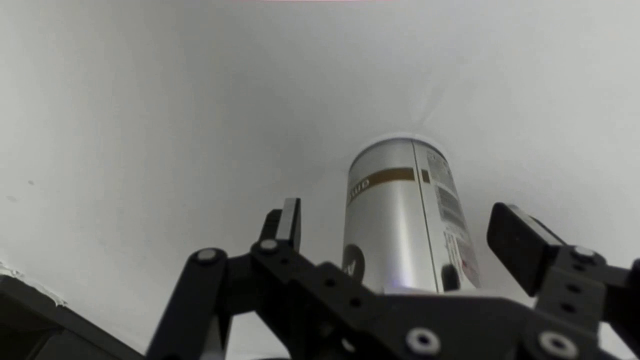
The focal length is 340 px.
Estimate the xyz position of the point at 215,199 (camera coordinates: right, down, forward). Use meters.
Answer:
(-0.085, 0.017, 0.294)

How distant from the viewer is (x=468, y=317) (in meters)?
0.082

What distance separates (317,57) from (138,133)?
0.149 metres

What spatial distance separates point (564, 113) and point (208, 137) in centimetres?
23.1

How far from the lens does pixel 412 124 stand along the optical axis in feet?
0.726

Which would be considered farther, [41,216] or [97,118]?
[41,216]

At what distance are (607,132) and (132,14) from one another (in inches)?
11.44

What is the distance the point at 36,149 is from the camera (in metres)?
0.281

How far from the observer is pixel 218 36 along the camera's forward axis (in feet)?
0.654

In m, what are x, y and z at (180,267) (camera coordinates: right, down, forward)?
(-0.146, 0.096, 0.373)

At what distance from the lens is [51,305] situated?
458 millimetres

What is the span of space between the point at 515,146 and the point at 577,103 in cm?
4.0

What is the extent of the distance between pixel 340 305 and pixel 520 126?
18.9cm

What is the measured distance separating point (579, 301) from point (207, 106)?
0.716ft

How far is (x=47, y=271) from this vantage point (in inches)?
16.49

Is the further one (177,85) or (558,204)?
(558,204)

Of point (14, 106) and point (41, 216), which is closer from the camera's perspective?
point (14, 106)

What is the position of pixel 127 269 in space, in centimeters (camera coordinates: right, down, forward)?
(-21.4, 10.3, 39.1)

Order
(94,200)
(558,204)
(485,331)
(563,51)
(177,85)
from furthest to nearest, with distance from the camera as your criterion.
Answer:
(94,200) → (558,204) → (177,85) → (563,51) → (485,331)

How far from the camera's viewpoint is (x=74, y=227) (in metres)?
0.350

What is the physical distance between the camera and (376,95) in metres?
0.211

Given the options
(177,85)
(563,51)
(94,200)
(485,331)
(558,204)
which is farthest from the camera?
(94,200)

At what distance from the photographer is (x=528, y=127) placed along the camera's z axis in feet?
0.696
